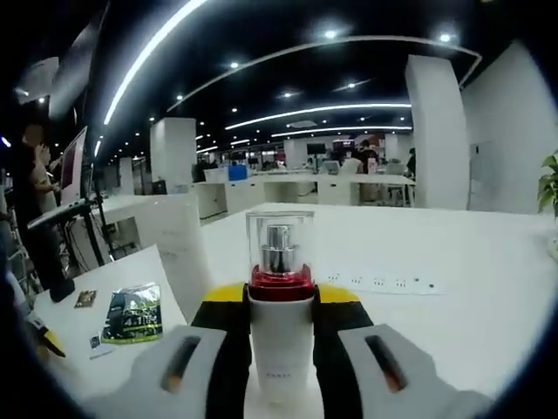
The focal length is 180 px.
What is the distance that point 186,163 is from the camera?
13.344 ft

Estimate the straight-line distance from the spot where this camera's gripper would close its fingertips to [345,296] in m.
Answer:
0.04

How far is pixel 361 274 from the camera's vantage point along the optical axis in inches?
11.83

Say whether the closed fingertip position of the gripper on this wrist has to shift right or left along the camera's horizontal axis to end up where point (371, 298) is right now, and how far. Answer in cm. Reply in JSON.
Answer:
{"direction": "right", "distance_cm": 12.5}

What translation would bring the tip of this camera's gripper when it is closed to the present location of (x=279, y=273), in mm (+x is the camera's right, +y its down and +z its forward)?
(-13, -17, -29)

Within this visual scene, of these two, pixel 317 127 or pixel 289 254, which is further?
pixel 317 127

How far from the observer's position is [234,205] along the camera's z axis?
2.93m

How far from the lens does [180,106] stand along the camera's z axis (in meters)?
3.57

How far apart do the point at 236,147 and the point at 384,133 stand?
13.777 ft

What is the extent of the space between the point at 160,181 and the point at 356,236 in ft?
14.63

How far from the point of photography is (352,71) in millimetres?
2626

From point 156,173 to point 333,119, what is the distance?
16.017 ft

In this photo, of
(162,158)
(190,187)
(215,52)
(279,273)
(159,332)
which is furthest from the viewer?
(162,158)

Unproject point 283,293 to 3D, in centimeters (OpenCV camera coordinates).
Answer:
(0.1, 4.6, 8.8)

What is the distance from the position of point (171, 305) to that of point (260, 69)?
3649mm

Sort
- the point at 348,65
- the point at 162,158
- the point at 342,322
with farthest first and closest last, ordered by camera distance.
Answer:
the point at 162,158 → the point at 348,65 → the point at 342,322

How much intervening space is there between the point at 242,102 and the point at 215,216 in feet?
9.32

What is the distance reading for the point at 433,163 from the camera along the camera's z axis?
5.467 feet

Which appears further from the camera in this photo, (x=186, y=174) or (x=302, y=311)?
(x=186, y=174)

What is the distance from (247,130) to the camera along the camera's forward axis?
4864mm

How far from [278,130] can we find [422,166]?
383.0cm

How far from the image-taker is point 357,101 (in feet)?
11.65

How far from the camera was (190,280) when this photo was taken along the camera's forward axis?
11.7 centimetres

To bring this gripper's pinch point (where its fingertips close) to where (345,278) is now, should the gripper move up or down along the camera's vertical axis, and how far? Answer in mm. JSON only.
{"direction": "down", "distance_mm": 77}

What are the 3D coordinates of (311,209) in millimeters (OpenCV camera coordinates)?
(130, 21, 827)

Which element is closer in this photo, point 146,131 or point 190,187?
point 190,187

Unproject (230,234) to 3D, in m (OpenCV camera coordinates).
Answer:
(-0.164, 0.094, 0.561)
